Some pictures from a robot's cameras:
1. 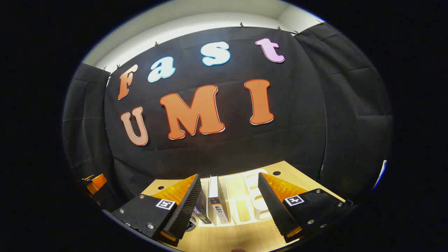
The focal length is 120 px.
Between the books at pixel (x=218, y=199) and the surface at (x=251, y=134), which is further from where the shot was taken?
The surface at (x=251, y=134).
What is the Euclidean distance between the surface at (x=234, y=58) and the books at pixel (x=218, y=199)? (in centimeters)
81.1 cm.
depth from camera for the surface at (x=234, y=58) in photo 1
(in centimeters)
57.6 cm.
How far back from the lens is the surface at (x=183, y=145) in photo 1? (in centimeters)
67.9 cm.
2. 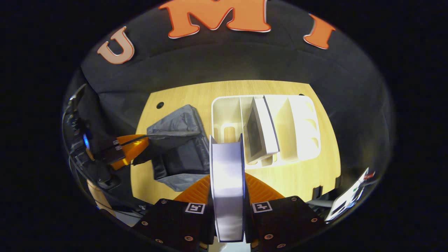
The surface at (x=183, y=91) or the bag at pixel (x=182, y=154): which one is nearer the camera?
The bag at pixel (x=182, y=154).
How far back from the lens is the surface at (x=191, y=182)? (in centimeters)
35.2 cm.
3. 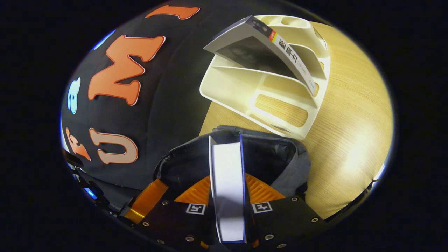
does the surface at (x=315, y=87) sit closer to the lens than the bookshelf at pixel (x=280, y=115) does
Yes.
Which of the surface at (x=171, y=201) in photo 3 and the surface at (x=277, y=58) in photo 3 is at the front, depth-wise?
The surface at (x=171, y=201) in photo 3.
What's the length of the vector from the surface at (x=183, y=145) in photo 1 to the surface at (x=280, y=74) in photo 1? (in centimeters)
84.6 cm.
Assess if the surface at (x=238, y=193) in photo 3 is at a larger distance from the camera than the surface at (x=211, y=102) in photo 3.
No.
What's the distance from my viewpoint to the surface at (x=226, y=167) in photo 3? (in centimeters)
9.8 cm.
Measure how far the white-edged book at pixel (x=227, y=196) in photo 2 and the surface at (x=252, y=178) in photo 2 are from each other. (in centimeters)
4.4 cm.
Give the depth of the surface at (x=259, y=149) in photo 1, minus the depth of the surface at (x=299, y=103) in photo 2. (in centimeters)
40.0 cm.
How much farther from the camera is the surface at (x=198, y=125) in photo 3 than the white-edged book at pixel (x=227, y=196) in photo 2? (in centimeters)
56.0 cm.
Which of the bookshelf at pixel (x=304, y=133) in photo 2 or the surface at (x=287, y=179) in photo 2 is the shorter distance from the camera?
The bookshelf at pixel (x=304, y=133) in photo 2.
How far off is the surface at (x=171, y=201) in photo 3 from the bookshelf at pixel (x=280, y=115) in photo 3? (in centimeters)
29.9 cm.
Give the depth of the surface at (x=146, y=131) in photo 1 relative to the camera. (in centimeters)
64.5 cm.
